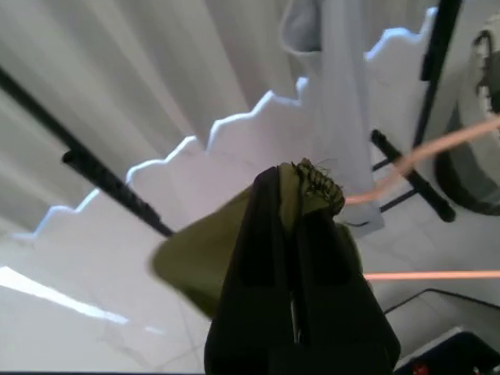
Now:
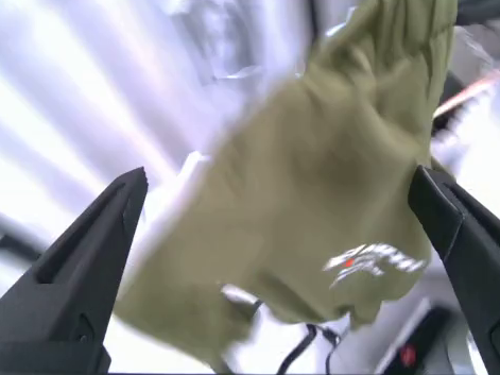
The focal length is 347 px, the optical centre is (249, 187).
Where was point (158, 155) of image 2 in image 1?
[230, 85]
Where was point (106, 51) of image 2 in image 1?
out of view
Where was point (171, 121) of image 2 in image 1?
[252, 53]
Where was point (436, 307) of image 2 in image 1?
[462, 332]
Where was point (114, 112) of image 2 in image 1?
[197, 30]
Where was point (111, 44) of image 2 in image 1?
out of view
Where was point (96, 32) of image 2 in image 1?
out of view
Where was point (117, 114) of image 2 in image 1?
[200, 33]
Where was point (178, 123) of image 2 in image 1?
[259, 57]
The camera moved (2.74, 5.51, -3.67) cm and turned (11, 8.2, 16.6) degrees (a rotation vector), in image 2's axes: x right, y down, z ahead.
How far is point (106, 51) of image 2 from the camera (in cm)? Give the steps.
Same point in image 1: out of view, so can't triangulate
Depth ~ 103.7 cm
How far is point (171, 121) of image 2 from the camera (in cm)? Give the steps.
Same point in image 1: (252, 53)
Lens distortion: small
Without the rotation = (252, 53) rotated by (-11, -8.2, -16.6) degrees = (176, 134)
Shift in y = 134 - 121 = 13 px
Pixels from centre = 134 - 187 = -53 px
Depth = (focal length * move down - pixels from centre * move ahead) / shift = (347 * 5.51 - (-53) * (-3.67)) / 13 = (1911.97 - 194.51) / 13 = 1717.46 / 13 = 132.1 cm
